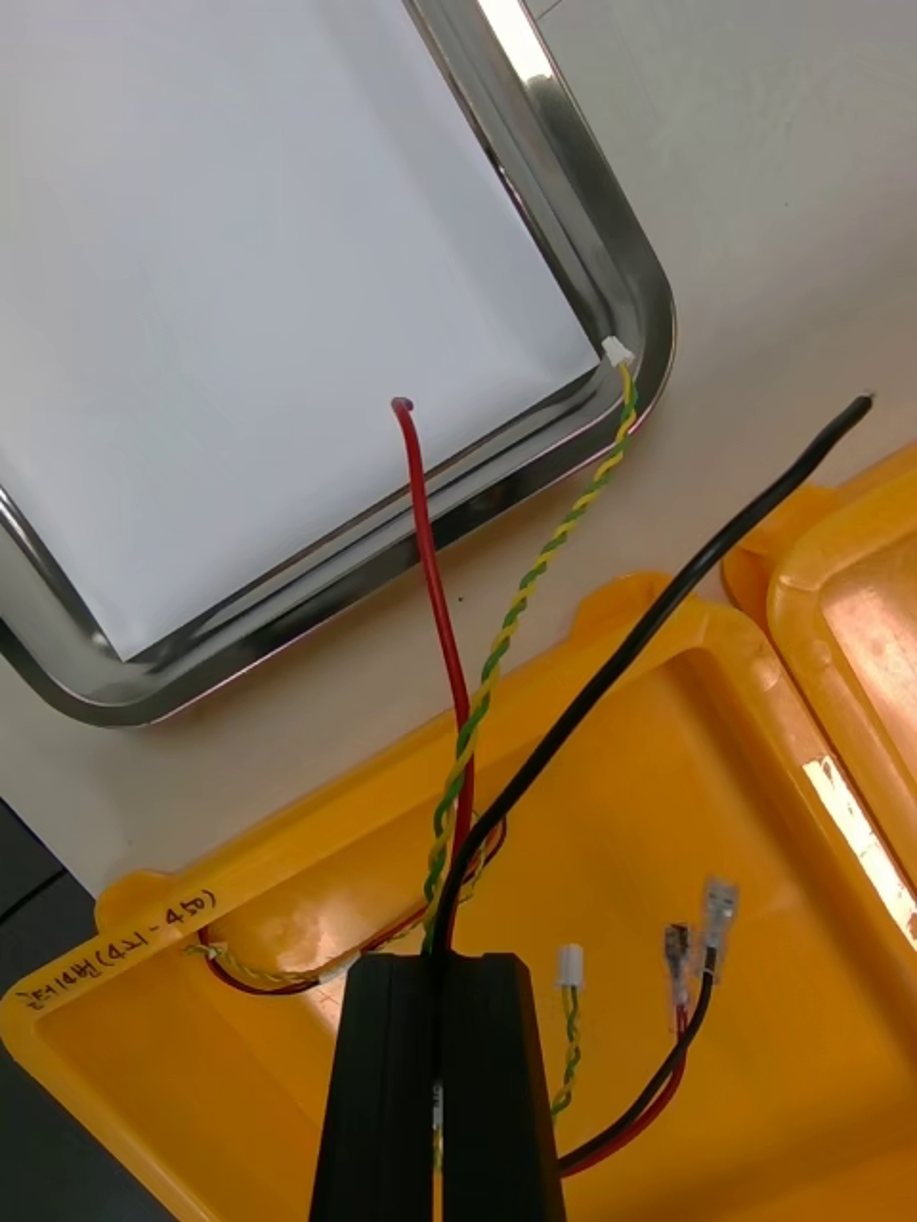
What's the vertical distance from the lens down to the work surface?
It's 0.277 m up.
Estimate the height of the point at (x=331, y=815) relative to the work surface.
It's 0.069 m up.
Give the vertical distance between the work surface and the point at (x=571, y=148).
Its height is 0.030 m.
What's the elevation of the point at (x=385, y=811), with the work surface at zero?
Its height is 0.069 m.
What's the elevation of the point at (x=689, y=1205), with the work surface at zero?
It's 0.000 m up.
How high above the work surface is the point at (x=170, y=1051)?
Its height is 0.034 m.
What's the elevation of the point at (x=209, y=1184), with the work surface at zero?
It's 0.063 m up.
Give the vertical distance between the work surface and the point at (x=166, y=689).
Its height is 0.030 m.
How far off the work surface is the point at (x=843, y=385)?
It's 0.000 m up.
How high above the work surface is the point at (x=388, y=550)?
Its height is 0.033 m.
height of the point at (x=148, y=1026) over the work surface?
Its height is 0.034 m.
